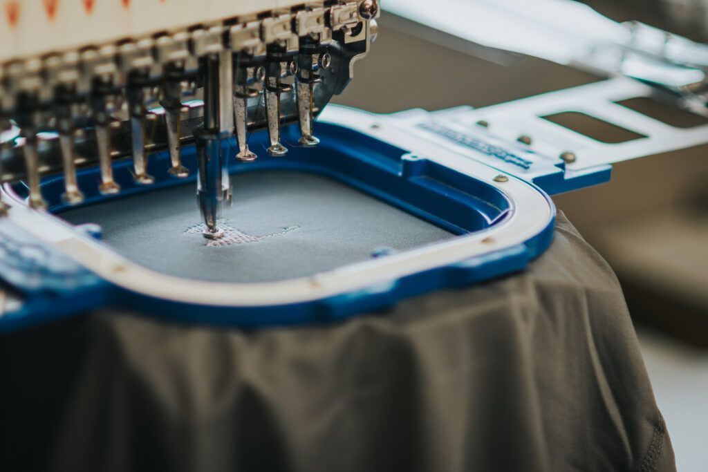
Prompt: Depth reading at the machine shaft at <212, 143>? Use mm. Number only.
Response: 536

